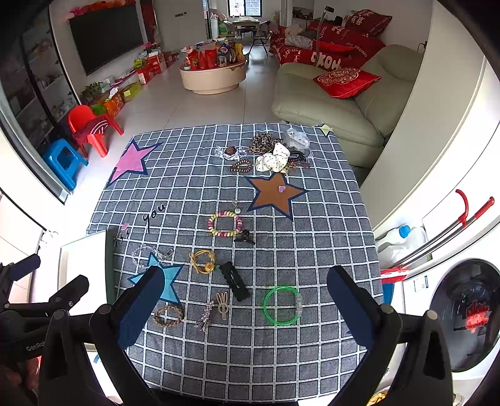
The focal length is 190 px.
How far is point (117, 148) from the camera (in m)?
1.468
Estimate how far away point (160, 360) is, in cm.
26.4
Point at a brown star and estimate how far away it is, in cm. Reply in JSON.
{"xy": [268, 188], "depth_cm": 46.3}
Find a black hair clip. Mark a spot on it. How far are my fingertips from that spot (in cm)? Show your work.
Where the fingertips would meet: at (246, 266), depth ≈ 12.9 cm
Black hair clip: at (228, 269), depth ≈ 35.8 cm
Forward = object depth - fingertip depth = 35.8 - 12.9 = 22.9 cm
Right of the fingertips ≈ -3.3 cm
Down from the fingertips ≈ 7.3 cm
Total distance = sqrt(forward^2 + right^2 + down^2) = sqrt(22.9^2 + (-3.3)^2 + 7.3^2) = 24.3 cm
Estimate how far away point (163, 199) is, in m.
0.457
